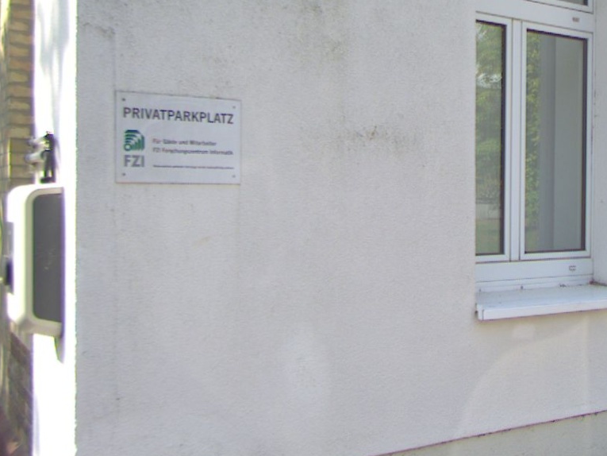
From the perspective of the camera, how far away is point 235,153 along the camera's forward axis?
3517 millimetres

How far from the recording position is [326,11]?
285 centimetres

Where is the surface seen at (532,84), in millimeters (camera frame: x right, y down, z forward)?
(1004, -607, 3315)

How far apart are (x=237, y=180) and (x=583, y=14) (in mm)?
1731

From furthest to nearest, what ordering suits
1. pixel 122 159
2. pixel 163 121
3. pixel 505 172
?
pixel 122 159 > pixel 163 121 > pixel 505 172

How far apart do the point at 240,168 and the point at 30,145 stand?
23.0 feet

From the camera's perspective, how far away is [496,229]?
3267mm

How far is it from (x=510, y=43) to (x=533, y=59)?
0.14 metres

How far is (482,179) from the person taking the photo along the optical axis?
3.24 m

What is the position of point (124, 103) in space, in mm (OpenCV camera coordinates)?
(-1232, -846, 5729)

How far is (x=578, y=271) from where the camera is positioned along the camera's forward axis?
349 centimetres

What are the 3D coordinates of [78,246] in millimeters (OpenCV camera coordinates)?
(-1924, 147, 7219)

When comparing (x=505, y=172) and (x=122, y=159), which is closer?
(x=505, y=172)

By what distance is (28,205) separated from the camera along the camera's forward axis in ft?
31.9

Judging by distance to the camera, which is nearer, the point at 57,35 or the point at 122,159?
the point at 122,159

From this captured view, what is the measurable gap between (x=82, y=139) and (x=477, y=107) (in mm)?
4646

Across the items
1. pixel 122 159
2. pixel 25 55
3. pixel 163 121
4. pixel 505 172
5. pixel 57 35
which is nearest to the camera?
pixel 505 172

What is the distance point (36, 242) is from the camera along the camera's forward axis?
8759mm

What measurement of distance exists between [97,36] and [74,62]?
14.6 inches

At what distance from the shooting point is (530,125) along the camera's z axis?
333 centimetres

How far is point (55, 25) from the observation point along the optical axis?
7.52 m

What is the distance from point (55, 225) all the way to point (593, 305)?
5.41 m

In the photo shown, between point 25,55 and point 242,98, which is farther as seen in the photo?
point 25,55
